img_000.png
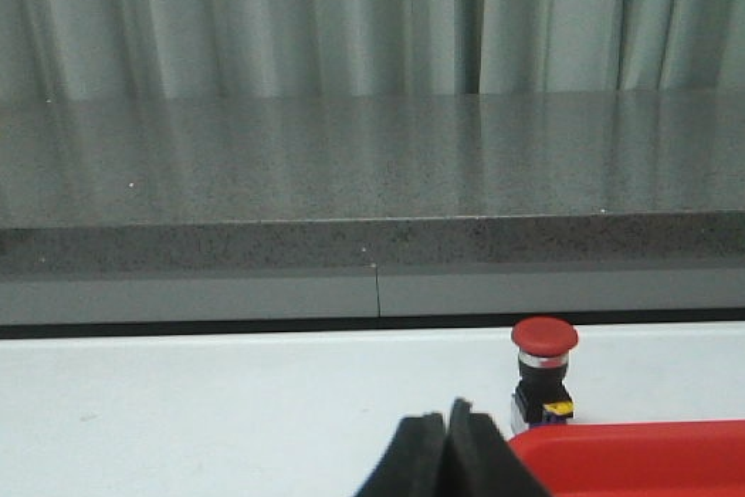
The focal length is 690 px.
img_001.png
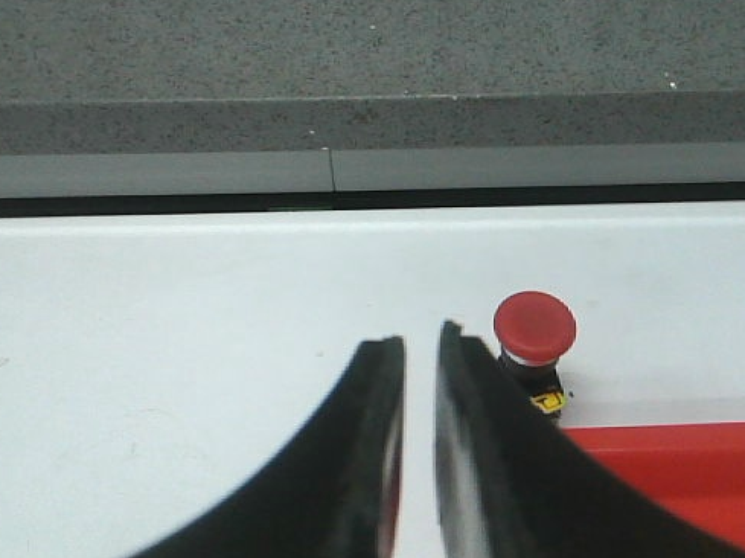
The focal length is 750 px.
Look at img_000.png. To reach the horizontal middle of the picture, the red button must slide left.
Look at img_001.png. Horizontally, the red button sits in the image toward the right.
